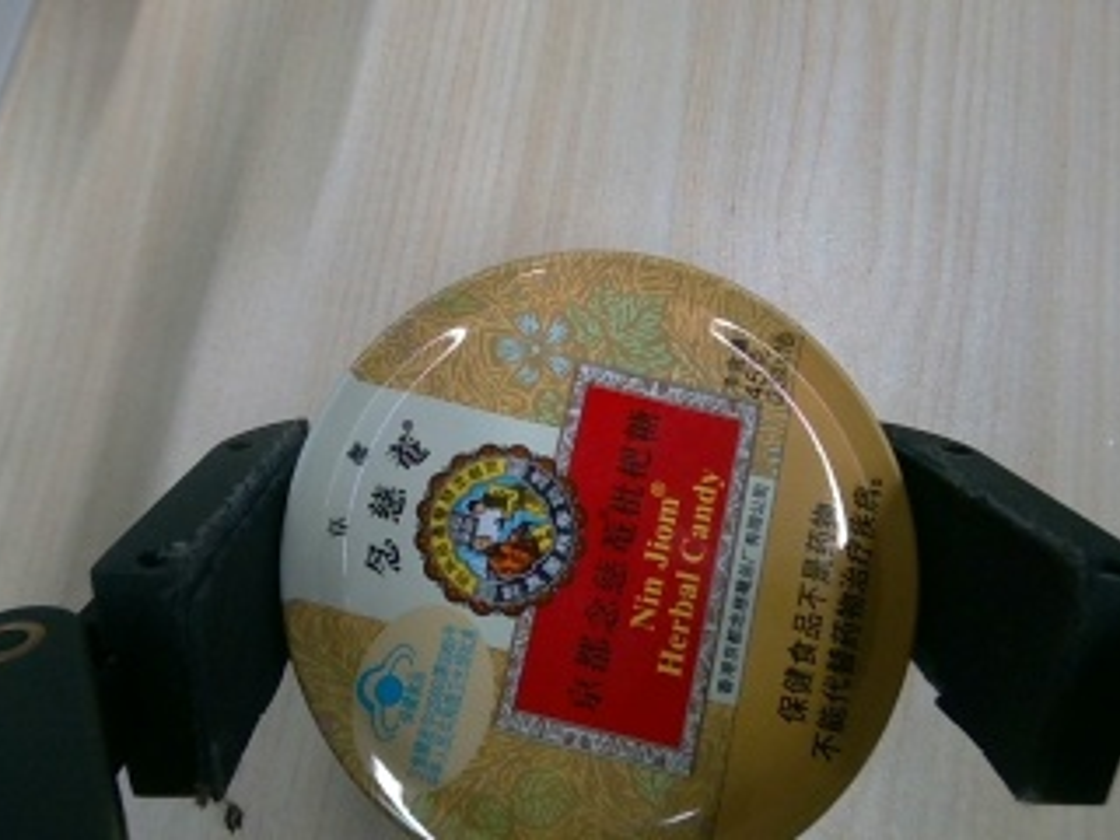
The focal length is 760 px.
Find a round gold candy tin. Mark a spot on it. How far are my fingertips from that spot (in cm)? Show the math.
Where the fingertips would meet: pixel (583, 470), depth: about 11.4 cm
Round gold candy tin: pixel (596, 551), depth: about 7.8 cm
Forward = object depth - fingertip depth = 7.8 - 11.4 = -3.6 cm
Right of the fingertips: about -0.2 cm
Down from the fingertips: about 0.6 cm
Straight-line distance = sqrt(forward^2 + right^2 + down^2) = sqrt((-3.6)^2 + (-0.2)^2 + 0.6^2) = 3.7 cm
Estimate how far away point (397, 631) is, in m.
0.078
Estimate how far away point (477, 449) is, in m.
0.079
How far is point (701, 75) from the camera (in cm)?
14.8
